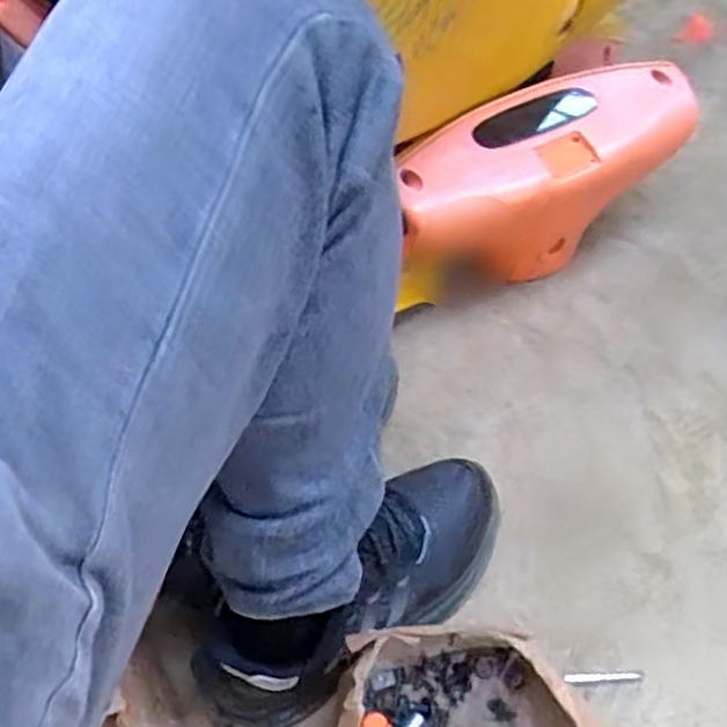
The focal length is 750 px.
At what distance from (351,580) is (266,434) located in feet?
0.45

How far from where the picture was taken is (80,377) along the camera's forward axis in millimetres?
238

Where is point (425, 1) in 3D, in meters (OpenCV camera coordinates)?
(0.039, -0.230, 0.480)

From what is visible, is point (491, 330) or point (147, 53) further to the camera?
point (491, 330)

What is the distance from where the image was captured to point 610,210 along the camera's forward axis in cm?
75.2

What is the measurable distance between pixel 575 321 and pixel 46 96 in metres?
0.54

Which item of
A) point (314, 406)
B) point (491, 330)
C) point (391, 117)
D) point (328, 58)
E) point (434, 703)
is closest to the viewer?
point (328, 58)

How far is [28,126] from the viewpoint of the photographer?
255mm

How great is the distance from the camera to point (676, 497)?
0.62 metres

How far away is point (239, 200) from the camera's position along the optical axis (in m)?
0.27

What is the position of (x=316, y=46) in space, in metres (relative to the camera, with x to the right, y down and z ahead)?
(-0.018, -0.118, 0.282)

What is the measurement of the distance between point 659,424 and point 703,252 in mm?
196

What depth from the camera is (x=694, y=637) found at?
55.9 cm

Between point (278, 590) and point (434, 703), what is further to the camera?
point (434, 703)

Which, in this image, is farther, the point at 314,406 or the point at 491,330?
the point at 491,330

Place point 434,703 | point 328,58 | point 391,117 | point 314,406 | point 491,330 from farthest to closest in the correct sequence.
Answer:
point 491,330
point 434,703
point 314,406
point 391,117
point 328,58

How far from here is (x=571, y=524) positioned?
23.81 inches

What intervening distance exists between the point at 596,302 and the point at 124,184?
0.54m

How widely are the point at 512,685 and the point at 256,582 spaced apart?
0.21 meters

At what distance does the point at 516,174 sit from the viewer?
618 mm

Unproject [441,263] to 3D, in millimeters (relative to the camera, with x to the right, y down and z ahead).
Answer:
(72, -92, 694)

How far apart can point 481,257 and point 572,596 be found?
308 mm

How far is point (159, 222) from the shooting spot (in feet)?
0.82
